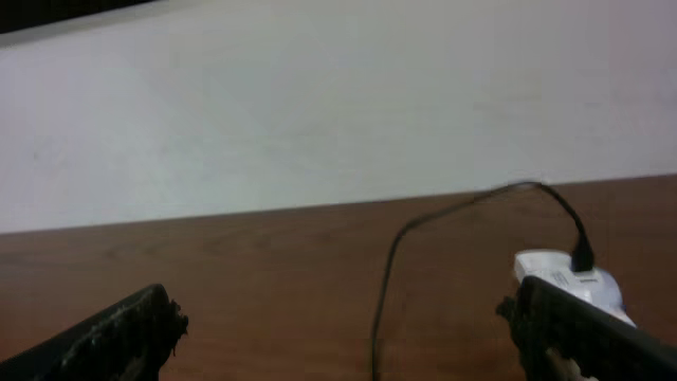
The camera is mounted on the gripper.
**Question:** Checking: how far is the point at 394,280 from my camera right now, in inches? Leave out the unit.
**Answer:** 16.4

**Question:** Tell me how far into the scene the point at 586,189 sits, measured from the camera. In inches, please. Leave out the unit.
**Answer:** 20.0

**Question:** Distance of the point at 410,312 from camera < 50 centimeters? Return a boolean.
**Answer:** True

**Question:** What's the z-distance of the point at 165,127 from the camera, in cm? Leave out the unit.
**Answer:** 60.3

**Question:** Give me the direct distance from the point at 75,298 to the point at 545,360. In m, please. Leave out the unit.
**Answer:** 0.624

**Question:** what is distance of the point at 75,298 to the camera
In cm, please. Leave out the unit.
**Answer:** 50.9

